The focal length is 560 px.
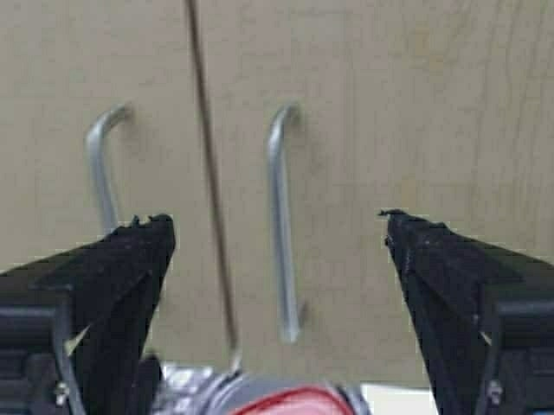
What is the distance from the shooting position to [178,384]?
0.589 metres
